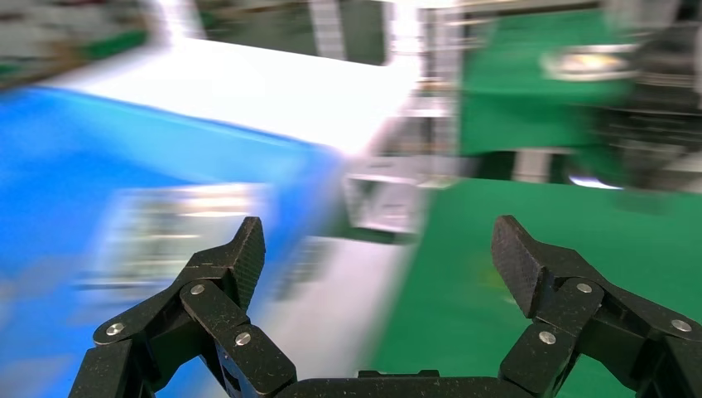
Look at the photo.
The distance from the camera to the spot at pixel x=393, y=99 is 692 millimetres.
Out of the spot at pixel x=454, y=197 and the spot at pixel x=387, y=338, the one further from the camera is the spot at pixel x=454, y=197.
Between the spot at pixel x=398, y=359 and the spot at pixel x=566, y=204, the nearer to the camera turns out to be the spot at pixel x=398, y=359.
